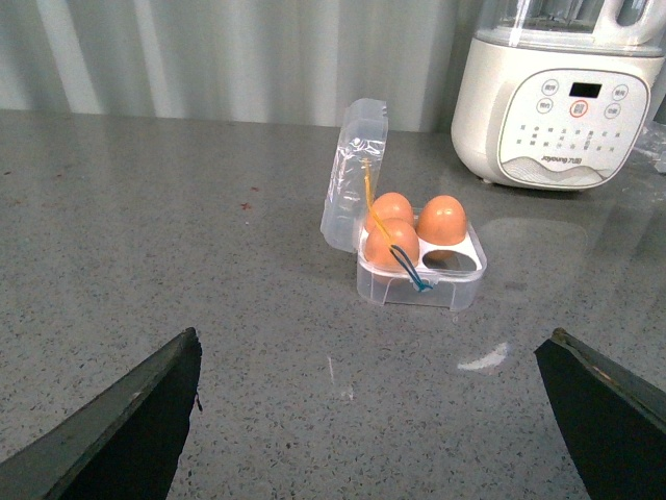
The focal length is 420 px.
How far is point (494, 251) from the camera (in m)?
0.406
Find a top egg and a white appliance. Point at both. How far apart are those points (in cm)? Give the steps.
Top egg: at (442, 221), depth ~ 33.7 cm
White appliance: at (560, 73), depth ~ 43.2 cm
Gap in the image plane ~ 22.2 cm
Depth gap = 43.2 - 33.7 = 9.5 cm
Straight-line distance = sqrt(gap in the image plane**2 + depth gap**2) = sqrt(22.2**2 + 9.5**2) = 24.1 cm
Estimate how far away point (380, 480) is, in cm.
20.9
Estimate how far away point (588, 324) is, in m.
0.319
